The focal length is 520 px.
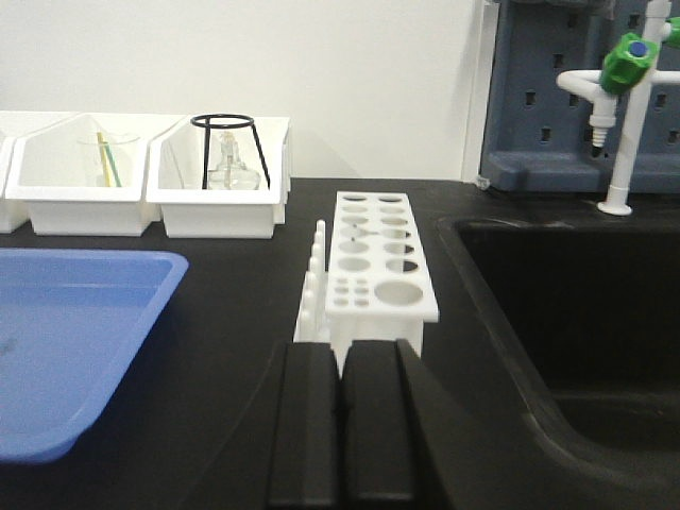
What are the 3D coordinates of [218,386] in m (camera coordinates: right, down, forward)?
(-0.091, 0.109, 0.397)

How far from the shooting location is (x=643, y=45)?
50.9cm

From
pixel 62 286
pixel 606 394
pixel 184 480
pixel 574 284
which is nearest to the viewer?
pixel 184 480

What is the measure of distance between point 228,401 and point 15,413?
14.2 centimetres

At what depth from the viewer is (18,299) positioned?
1.665 ft

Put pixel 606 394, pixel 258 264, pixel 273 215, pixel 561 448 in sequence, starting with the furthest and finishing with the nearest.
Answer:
pixel 606 394, pixel 273 215, pixel 258 264, pixel 561 448

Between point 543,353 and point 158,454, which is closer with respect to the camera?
point 158,454

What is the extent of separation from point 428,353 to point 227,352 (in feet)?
0.55

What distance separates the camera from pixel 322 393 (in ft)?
0.31

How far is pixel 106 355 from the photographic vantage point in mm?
428

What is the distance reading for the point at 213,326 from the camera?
471mm

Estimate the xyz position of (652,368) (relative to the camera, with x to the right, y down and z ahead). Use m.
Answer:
(0.463, 0.189, 0.791)

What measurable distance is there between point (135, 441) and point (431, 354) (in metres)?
0.23

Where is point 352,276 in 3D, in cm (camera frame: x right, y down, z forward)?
(0.8, 2.5, 35.6)

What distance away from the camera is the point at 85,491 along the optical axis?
1.021 ft

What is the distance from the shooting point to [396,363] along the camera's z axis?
106 mm

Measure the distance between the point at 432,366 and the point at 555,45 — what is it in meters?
0.60

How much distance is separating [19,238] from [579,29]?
0.82m

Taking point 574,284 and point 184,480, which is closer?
point 184,480

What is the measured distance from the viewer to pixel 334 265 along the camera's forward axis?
373 mm

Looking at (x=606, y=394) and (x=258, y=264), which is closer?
(x=258, y=264)

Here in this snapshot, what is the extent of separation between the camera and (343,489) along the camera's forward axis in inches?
2.96

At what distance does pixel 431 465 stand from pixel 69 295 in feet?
1.69
